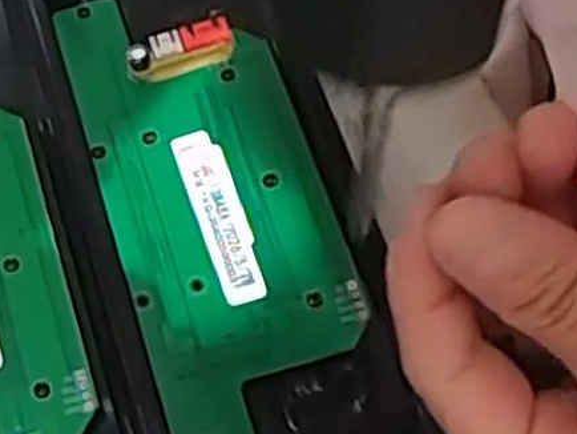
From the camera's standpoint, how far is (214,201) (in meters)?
0.241

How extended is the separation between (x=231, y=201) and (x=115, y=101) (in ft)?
0.143

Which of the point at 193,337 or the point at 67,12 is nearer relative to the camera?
the point at 193,337

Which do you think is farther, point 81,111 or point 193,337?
point 81,111

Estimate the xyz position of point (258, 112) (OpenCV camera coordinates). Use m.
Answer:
(-0.008, -0.027, 0.255)

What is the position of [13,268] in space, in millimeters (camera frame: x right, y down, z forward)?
(-68, 13, 229)

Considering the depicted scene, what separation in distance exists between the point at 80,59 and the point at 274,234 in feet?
0.245

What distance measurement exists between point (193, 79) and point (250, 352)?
7.8 centimetres

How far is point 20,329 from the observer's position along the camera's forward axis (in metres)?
0.222

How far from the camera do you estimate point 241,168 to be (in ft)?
0.807

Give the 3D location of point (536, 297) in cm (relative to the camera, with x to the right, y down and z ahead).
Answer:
(4.3, 1.4, 17.4)

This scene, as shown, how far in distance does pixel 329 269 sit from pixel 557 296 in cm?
7.2

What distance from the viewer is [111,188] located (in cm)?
24.1

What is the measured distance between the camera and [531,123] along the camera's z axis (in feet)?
0.581

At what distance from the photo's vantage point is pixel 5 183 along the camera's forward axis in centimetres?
24.0

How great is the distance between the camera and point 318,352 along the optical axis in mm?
226

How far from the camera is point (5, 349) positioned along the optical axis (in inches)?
8.62

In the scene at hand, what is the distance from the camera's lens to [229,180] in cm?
24.4

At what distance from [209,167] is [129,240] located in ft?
0.094

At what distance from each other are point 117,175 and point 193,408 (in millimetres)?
65
